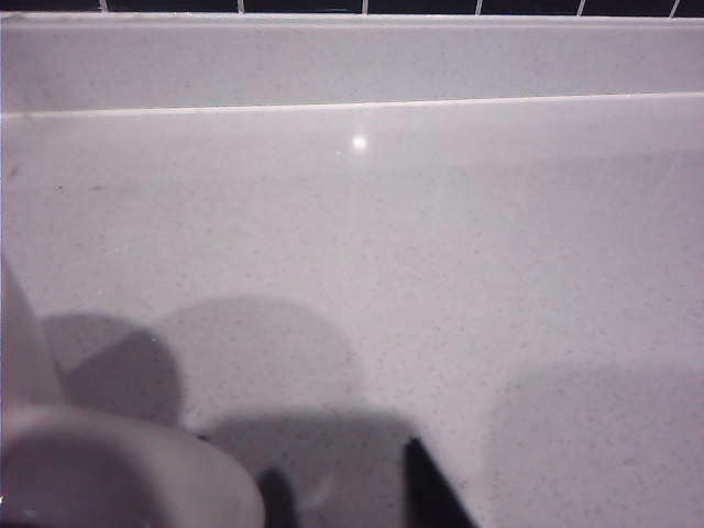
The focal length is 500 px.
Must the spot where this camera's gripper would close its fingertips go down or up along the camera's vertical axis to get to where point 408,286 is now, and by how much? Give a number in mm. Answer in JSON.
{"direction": "up", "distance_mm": 27}

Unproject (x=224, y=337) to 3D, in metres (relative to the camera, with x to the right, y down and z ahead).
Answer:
(-0.050, 0.028, 0.189)

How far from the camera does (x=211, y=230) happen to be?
23.7cm

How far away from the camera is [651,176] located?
0.997ft

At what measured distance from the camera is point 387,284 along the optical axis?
217 millimetres

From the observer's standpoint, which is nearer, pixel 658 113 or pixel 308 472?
pixel 308 472

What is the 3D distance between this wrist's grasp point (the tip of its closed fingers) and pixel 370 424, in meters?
0.073

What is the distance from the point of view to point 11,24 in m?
0.273

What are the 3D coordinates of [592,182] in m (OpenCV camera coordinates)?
(0.137, -0.047, 0.294)

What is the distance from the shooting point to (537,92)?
0.370 metres

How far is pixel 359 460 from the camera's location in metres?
0.157

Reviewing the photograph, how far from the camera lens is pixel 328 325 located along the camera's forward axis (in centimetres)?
19.7

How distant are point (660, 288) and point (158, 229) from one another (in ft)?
0.759

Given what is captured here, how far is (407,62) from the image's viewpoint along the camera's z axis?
0.333m

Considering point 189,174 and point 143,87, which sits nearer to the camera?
point 189,174

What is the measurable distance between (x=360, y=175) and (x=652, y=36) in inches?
9.89

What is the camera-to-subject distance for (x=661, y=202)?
282 mm

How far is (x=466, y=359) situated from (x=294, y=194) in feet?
0.422

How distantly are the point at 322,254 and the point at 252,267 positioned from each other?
0.032 metres

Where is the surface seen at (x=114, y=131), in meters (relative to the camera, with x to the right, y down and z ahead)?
(-0.145, -0.078, 0.299)

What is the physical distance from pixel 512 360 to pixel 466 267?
5.3 centimetres

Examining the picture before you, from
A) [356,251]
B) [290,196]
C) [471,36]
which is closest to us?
[356,251]

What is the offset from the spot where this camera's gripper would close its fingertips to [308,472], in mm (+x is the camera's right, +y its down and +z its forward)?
(-6, 27, 57)

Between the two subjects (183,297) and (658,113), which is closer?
(183,297)

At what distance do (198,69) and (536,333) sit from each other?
9.76 inches

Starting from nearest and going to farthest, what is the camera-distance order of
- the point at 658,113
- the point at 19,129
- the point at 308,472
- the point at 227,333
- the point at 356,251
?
the point at 308,472
the point at 227,333
the point at 356,251
the point at 19,129
the point at 658,113

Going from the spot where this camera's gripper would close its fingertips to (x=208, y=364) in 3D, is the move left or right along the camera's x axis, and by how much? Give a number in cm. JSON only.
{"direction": "left", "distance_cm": 4.5}
